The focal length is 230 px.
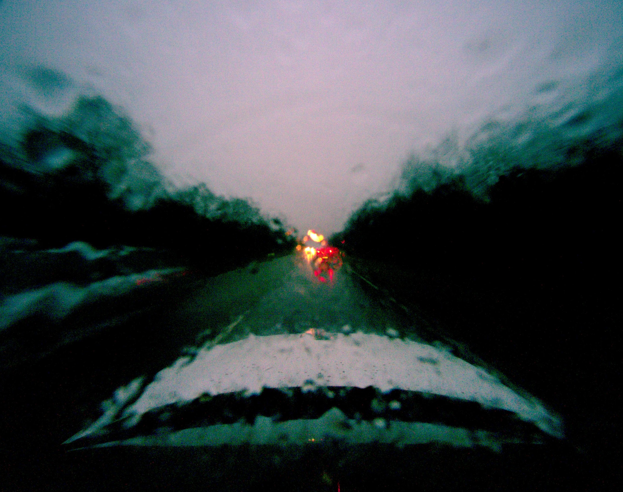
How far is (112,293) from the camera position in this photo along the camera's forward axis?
3.19m

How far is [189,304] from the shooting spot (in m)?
5.21

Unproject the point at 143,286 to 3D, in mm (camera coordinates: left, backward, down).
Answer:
(2747, -3713, 665)

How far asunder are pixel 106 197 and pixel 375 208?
1262 inches

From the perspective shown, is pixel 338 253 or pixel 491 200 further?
pixel 338 253

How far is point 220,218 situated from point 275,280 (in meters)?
18.2

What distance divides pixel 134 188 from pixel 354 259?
19212mm

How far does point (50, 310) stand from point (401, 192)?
1964 cm

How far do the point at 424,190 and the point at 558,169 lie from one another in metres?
8.51

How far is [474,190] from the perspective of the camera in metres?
15.2

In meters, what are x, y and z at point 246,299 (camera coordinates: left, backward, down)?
(2.06, -6.87, 1.60)

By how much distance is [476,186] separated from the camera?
14.9 m

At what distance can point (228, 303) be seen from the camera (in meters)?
6.44

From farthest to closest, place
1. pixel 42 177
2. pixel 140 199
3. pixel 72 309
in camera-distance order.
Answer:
pixel 140 199 > pixel 42 177 > pixel 72 309

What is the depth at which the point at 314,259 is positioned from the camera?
22.0 m

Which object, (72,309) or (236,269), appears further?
(236,269)

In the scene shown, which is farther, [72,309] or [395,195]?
[395,195]

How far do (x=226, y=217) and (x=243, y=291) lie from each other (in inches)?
795

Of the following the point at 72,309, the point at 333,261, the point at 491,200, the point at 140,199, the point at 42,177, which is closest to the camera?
the point at 72,309

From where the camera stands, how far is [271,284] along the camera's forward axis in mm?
9586

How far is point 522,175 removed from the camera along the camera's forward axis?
41.9 feet

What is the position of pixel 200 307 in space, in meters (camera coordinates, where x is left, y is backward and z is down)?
(2.71, -5.48, 1.46)

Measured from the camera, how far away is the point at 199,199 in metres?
26.6
